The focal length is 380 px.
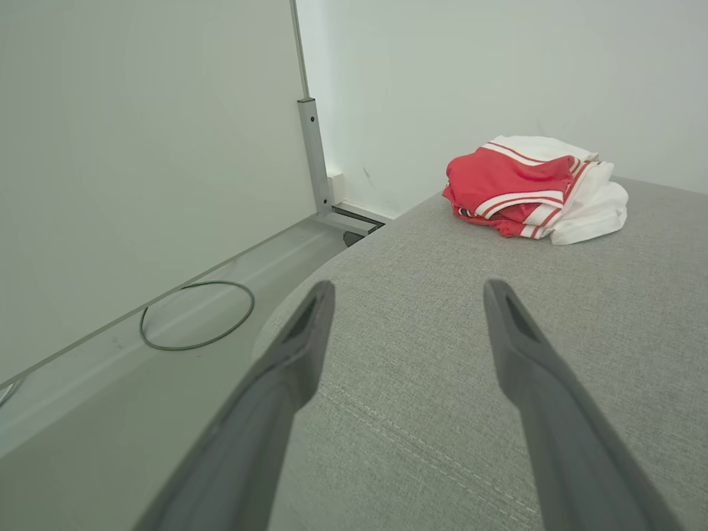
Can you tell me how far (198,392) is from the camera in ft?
2.410

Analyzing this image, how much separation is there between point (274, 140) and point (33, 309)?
1.813ft

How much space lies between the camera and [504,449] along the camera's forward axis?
193 mm

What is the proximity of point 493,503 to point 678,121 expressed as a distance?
26.23 inches

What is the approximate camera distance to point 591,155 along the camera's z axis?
394 mm

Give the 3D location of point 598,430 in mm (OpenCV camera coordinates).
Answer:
(44, 30, 59)

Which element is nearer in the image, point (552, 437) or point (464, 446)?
point (552, 437)

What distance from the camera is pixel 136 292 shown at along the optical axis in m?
0.760

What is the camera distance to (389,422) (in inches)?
8.80

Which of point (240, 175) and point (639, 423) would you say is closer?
point (639, 423)

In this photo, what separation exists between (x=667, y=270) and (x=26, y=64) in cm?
82.2

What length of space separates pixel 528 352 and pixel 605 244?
1.006ft

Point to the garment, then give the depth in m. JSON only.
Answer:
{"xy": [535, 188], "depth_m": 0.335}

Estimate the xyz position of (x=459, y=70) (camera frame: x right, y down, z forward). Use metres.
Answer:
(0.215, -0.398, 0.740)

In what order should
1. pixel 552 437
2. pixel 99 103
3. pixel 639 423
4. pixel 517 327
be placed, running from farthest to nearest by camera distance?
pixel 99 103 > pixel 639 423 > pixel 517 327 > pixel 552 437

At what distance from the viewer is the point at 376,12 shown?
2.670ft

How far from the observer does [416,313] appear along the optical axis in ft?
0.944

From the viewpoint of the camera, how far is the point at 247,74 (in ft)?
2.659
